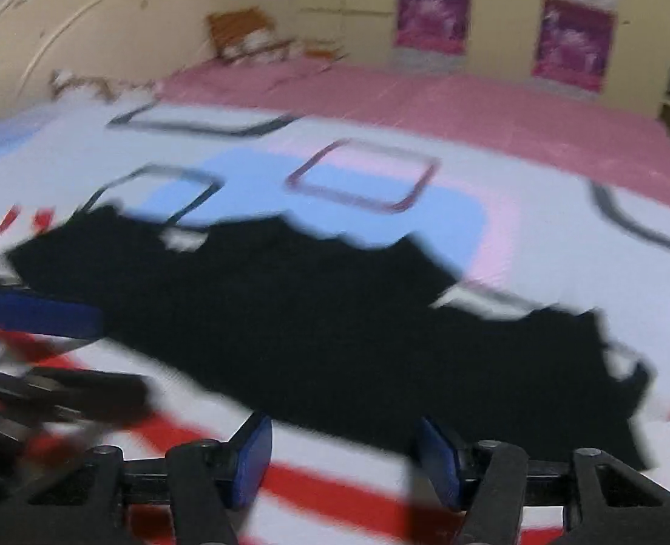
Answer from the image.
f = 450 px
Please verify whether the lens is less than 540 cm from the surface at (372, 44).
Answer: Yes
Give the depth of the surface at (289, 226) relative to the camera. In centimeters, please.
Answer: 29.6 cm
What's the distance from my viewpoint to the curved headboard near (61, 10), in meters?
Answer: 1.053 m
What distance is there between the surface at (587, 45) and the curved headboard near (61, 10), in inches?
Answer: 91.1 in
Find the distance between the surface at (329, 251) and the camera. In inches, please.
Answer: 10.7 in
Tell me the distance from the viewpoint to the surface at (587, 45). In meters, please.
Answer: 1.870 m
